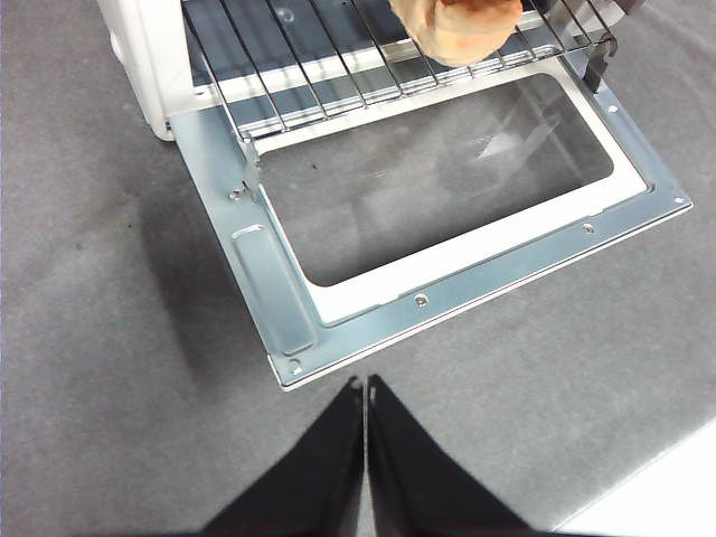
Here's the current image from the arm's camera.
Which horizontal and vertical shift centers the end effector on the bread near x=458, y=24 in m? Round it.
0.05 m right / 0.10 m up

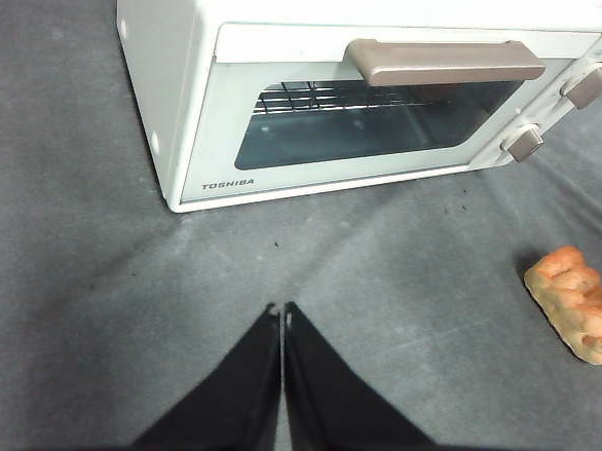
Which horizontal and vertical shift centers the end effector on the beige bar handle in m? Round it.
0.09 m right / 0.05 m up

